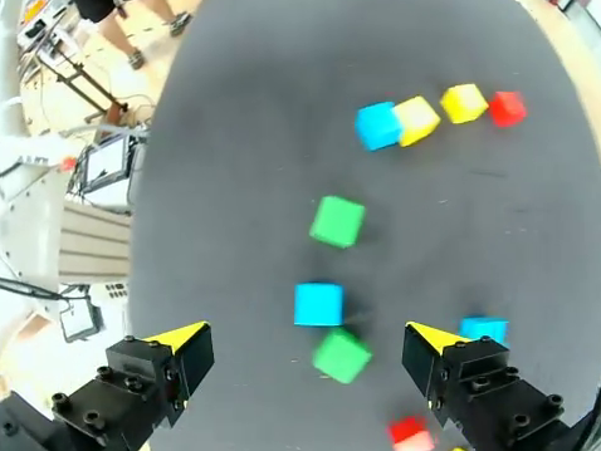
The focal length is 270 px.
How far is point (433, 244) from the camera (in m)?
0.217
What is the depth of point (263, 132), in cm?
23.5
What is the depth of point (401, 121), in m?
0.205
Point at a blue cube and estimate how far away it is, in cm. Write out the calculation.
Location: (318, 303)
Endpoints: (294, 305), (343, 305)
Span in pixels = 343 - 294 = 49 px
Physical span ≈ 3.4 cm
Distance from the camera = focal length × physical span / span in pixels = 270 × 3.4 / 49 = 18.7 cm
